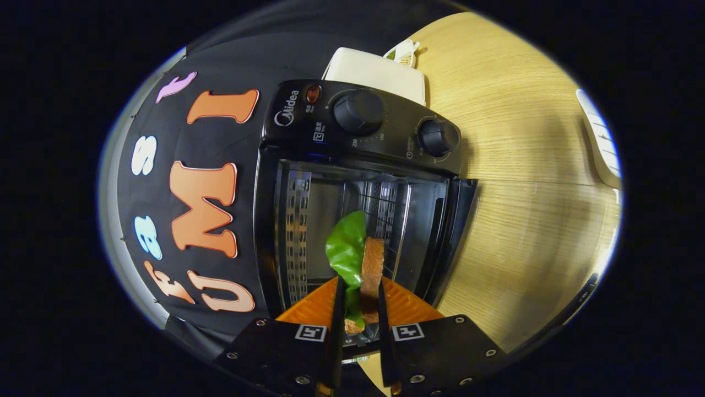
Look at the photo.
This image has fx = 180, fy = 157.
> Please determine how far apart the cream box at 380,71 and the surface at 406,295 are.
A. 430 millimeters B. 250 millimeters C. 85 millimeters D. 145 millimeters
B
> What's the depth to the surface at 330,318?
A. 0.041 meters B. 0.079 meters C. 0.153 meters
B
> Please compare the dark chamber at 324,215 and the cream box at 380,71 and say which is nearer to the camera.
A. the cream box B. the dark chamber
A
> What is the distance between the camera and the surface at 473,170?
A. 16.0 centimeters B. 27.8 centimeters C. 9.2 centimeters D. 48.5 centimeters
A
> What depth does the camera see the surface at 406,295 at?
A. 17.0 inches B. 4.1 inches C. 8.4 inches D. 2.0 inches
B
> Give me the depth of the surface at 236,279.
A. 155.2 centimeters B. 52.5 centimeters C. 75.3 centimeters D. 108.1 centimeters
B
